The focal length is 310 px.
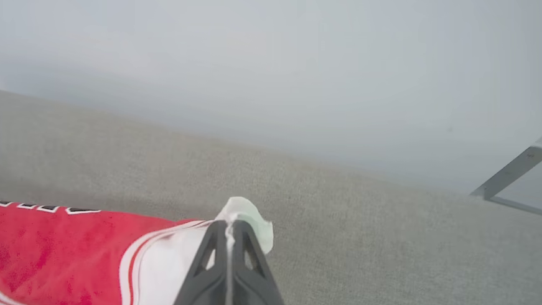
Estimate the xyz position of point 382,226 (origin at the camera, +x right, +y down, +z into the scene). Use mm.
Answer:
(113, 77, 333)

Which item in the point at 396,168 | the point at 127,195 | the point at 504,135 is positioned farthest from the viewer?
the point at 396,168

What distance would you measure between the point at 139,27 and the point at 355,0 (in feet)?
0.938

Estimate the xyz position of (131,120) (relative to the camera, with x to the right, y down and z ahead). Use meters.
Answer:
(-0.193, -0.045, 0.411)

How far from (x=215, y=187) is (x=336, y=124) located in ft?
0.796

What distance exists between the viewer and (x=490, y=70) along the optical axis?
1.243 feet

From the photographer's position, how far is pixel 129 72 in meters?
0.514

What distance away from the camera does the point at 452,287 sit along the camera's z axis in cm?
30.2

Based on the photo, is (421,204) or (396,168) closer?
(421,204)

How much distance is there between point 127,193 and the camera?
33.3 centimetres

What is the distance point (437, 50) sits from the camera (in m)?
0.373

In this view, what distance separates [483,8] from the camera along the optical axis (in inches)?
12.96

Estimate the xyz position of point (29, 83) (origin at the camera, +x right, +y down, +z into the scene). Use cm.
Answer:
(-51.8, -15.3, 60.8)

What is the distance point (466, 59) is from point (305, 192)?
8.98 inches

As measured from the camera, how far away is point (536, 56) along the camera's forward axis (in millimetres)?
355

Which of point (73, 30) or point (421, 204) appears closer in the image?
point (421, 204)

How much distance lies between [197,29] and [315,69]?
6.53 inches

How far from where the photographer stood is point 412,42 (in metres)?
0.373

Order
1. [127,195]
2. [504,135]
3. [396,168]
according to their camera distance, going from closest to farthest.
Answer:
[127,195], [504,135], [396,168]

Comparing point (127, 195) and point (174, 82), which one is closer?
point (127, 195)

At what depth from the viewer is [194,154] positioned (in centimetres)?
37.7

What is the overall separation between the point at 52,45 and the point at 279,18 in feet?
1.337

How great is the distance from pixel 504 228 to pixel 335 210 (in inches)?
6.91
